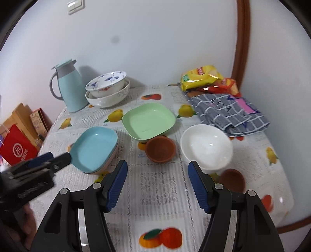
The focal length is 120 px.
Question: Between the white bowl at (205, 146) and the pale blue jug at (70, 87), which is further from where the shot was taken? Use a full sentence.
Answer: Comparing the white bowl at (205, 146) and the pale blue jug at (70, 87), the more distant object is the pale blue jug.

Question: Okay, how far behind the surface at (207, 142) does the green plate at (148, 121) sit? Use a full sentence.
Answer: In this image, the green plate at (148, 121) is behind the surface at (207, 142) by roughly 9.9 cm.

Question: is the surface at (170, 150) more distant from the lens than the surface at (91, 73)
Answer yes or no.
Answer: no

